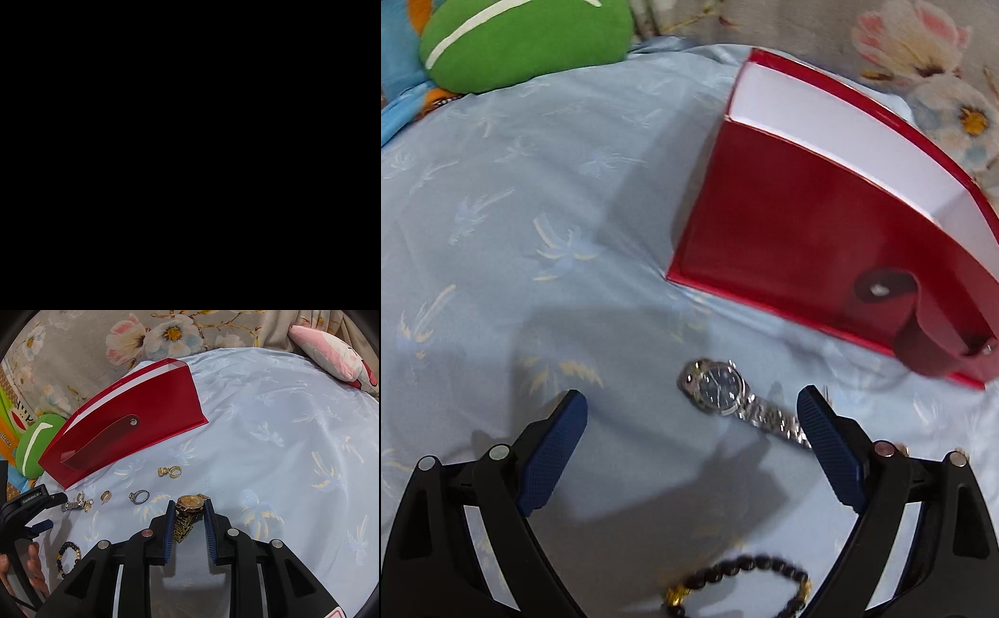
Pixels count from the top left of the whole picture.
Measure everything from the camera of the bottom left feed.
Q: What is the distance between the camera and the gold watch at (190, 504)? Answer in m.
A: Maybe 0.113m.
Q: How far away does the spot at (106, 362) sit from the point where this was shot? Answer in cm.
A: Somewhere near 38.4cm.
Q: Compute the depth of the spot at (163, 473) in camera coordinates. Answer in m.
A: It's 0.166m away.
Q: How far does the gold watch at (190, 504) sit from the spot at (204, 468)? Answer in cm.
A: Approximately 5.1cm.
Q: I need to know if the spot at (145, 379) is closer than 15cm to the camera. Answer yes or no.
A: No.
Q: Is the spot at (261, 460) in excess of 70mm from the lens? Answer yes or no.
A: Yes.
